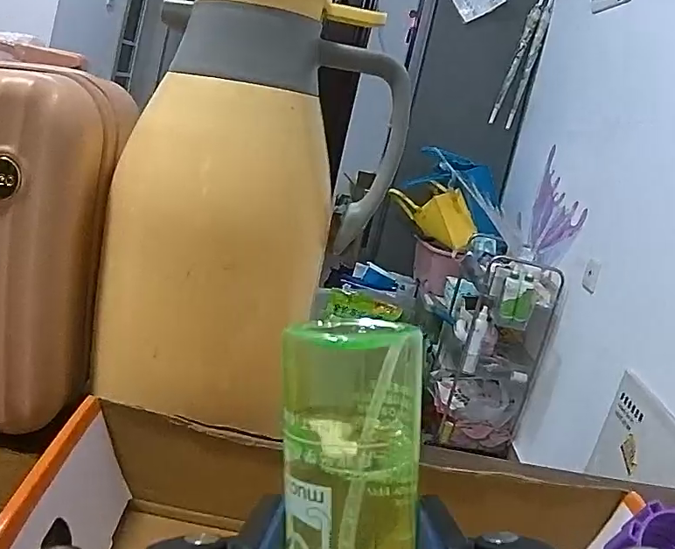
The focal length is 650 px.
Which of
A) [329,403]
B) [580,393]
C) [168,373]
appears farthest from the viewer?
[580,393]

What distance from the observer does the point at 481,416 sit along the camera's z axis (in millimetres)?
2073

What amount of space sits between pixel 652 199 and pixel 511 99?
4.818 ft

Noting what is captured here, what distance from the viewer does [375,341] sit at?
0.435ft

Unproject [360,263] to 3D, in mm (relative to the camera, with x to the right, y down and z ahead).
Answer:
(110, -51, 3116)

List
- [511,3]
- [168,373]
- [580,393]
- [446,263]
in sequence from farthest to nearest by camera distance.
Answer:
[511,3] → [446,263] → [580,393] → [168,373]

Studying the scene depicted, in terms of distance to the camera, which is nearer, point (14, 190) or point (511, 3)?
point (14, 190)

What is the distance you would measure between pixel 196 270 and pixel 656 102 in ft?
5.146

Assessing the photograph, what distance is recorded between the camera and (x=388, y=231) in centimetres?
303.2

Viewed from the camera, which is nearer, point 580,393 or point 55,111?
point 55,111

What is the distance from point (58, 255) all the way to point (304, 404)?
0.888 ft

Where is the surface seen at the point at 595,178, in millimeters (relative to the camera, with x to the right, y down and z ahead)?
(784, -308, 1882)

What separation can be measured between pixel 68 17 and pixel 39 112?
2529 mm

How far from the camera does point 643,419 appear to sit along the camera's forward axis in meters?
1.266

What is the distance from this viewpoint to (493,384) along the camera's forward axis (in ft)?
6.723

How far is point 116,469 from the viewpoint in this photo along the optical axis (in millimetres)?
344

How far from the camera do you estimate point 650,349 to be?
135.0cm

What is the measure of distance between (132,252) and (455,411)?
1849mm

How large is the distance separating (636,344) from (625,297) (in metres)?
0.152

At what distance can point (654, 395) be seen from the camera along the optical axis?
1.264m

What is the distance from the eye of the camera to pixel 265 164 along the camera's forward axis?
358 mm

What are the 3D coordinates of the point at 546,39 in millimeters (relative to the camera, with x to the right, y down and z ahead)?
(919, -1067, 2693)
